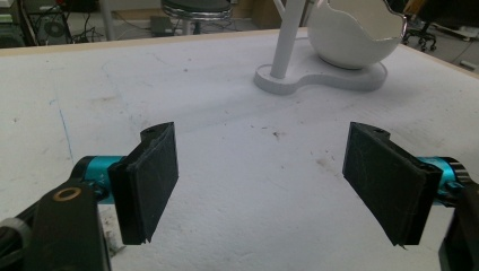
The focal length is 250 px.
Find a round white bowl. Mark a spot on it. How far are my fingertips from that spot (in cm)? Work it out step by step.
Where the fingertips would meet: pixel (260, 151), depth ≈ 11.4 cm
Round white bowl: pixel (356, 29), depth ≈ 31.3 cm
Ahead = object depth - fingertip depth = 31.3 - 11.4 = 19.9 cm
Right of the fingertips ≈ 14.0 cm
Down from the fingertips ≈ -14.3 cm
Distance = √(ahead² + right² + down²) = √(19.9² + 14.0² + (-14.3)²) = 28.2 cm
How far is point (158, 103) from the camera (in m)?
0.26
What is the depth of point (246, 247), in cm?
15.6
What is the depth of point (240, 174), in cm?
20.1
